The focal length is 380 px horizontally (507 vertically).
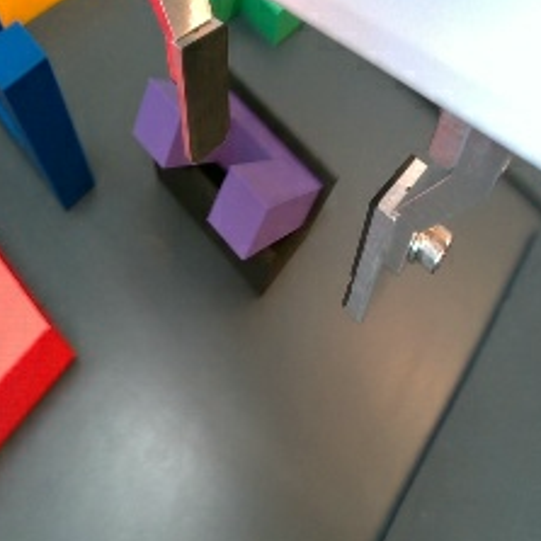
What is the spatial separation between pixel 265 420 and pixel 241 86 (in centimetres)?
20.1

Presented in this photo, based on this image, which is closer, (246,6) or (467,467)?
(467,467)

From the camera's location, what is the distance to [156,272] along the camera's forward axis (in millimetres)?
293

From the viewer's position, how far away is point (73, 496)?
0.24 m

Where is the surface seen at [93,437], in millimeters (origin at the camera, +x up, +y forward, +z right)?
(-85, 248, -120)

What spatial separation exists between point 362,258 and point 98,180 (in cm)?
26.3

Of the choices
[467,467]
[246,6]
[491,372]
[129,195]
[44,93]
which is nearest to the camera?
[44,93]

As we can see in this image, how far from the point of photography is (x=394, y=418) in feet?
0.92

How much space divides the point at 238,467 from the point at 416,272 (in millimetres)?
187

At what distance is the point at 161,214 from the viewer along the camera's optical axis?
12.19 inches

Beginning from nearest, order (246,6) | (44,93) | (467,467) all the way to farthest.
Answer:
(44,93) → (467,467) → (246,6)

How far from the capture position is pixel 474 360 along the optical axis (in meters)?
0.30

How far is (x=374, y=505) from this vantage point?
0.851ft

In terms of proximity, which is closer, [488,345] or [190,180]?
[190,180]

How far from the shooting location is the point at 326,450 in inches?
10.52

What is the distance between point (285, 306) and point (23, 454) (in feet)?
0.65

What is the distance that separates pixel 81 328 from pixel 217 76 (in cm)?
18.8

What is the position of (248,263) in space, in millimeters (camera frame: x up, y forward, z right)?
(4, 280, -16)

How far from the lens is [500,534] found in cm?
22.3

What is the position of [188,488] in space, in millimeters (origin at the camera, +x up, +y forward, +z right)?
(-109, 247, -55)

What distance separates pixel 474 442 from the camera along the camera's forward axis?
0.853 feet

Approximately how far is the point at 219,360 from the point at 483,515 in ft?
0.60
